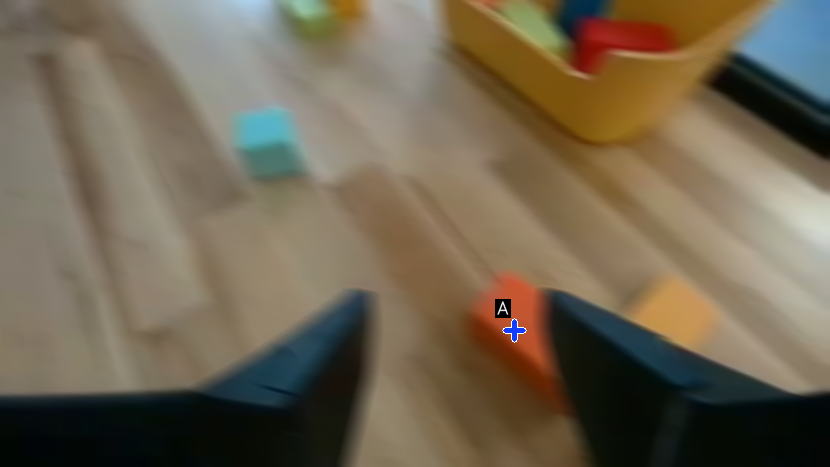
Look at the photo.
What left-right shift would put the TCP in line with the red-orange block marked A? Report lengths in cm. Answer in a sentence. Lining my fingers up with the red-orange block marked A takes a sideways move of 2.9 centimeters right.
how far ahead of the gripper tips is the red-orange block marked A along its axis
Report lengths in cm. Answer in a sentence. Along the gripper's pointing direction, the red-orange block marked A lies ahead of the fingertips by 6.2 centimeters.
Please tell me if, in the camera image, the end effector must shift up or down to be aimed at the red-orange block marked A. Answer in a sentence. In the gripper's camera frame, the direction toward the red-orange block marked A is down.
